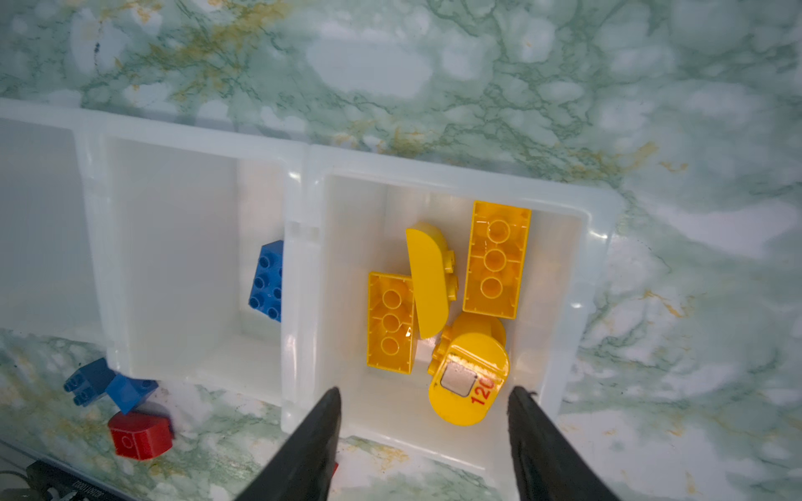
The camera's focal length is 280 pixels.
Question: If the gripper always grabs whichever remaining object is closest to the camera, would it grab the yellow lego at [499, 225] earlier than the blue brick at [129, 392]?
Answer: yes

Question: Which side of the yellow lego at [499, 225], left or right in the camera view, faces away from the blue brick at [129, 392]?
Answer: right

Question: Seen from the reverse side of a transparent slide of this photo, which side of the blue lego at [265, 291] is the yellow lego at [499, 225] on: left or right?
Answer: left

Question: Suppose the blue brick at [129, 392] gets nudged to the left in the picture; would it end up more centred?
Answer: no

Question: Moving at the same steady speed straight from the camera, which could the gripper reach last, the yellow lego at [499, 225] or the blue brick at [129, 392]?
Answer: the blue brick

